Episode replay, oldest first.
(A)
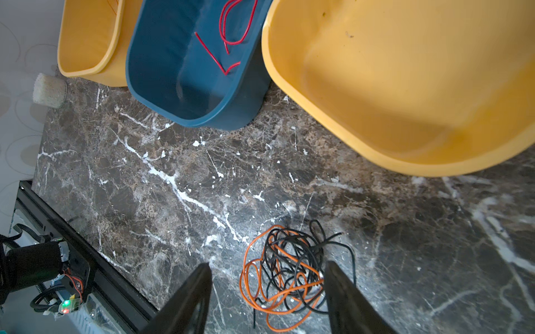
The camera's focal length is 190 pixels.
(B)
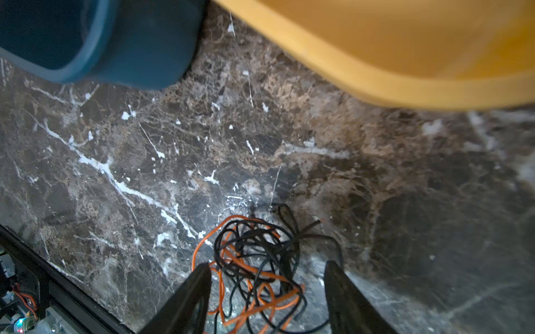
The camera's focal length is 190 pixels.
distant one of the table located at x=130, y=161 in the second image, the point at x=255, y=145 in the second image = table located at x=130, y=161 in the second image
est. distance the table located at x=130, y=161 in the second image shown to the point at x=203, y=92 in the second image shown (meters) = 0.105
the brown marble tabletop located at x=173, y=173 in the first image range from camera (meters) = 0.257
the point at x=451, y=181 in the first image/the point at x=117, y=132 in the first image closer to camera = point at x=451, y=181 in the first image
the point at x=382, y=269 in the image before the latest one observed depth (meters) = 0.151
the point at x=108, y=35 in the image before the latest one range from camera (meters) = 0.335
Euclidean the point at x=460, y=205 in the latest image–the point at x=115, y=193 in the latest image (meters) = 0.275
